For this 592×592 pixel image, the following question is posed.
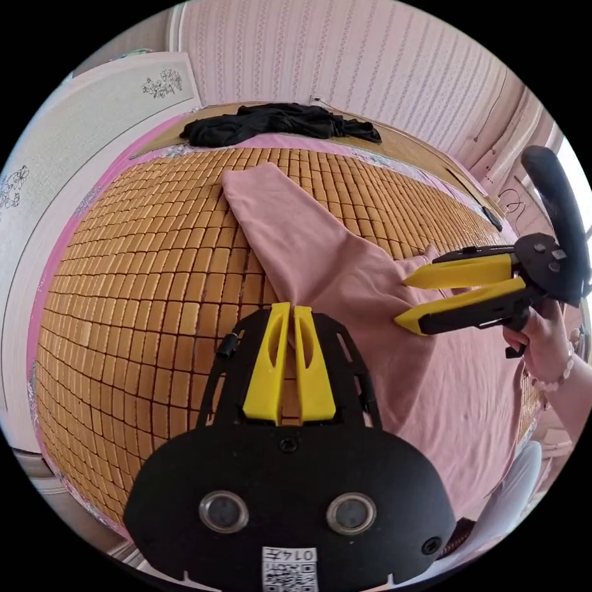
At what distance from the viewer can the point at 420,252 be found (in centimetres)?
28.4

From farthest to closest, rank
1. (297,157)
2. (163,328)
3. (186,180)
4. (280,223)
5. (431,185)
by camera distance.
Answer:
1. (431,185)
2. (297,157)
3. (186,180)
4. (280,223)
5. (163,328)

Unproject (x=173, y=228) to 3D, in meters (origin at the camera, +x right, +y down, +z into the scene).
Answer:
(-0.204, -0.114, 0.247)

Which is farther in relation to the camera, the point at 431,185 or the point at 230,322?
the point at 431,185

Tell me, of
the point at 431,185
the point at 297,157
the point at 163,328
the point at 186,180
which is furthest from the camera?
the point at 431,185

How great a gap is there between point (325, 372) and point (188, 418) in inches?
6.85

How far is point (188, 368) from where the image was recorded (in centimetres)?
16.7

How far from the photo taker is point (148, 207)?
0.875ft

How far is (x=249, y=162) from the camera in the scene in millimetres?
350

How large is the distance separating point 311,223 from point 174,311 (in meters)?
0.225

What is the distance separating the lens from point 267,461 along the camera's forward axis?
3.9cm

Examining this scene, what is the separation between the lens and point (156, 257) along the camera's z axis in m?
0.221

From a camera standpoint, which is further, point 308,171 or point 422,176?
point 422,176

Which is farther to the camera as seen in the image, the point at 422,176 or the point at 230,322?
the point at 422,176

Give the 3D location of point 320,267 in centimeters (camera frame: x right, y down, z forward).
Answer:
(3.2, -3.7, 22.8)

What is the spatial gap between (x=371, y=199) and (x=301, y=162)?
0.188 metres

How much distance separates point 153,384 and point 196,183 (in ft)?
1.238

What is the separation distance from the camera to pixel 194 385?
0.160m

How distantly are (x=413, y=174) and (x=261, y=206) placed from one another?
1.915 ft

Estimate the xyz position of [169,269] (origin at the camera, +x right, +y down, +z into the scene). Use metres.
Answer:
(-0.176, -0.038, 0.214)

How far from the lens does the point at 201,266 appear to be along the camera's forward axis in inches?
8.71

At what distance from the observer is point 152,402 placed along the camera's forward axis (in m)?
0.142

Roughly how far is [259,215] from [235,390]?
9.74 inches
